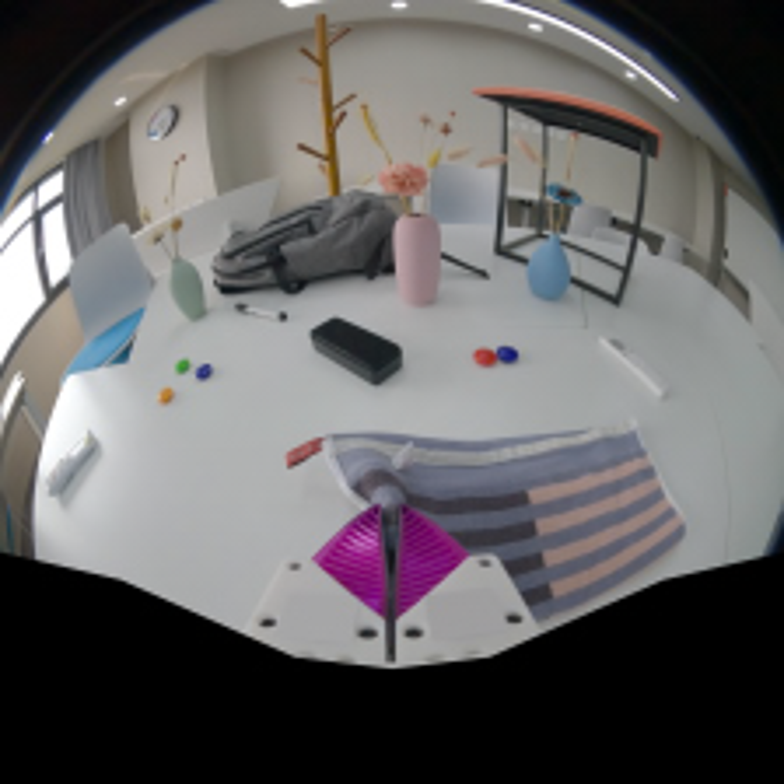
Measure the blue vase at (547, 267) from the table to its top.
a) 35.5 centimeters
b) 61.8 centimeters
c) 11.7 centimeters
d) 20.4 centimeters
c

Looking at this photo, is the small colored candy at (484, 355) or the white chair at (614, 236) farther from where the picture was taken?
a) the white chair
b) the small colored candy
a

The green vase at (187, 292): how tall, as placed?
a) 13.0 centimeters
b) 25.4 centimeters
a

